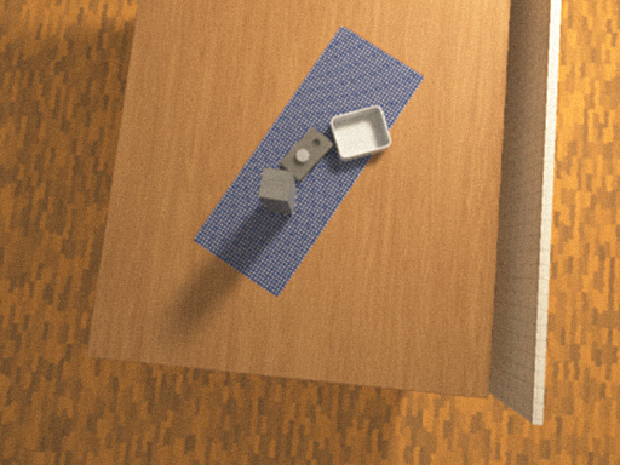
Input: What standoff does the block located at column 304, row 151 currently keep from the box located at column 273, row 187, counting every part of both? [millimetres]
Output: 24
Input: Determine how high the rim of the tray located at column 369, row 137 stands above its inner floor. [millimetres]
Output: 28
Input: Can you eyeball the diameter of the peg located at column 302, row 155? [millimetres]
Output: 30
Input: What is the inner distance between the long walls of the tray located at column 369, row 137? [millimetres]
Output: 97
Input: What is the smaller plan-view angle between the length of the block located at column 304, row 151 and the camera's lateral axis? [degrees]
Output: 47
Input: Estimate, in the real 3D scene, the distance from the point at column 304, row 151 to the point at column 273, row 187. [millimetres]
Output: 211
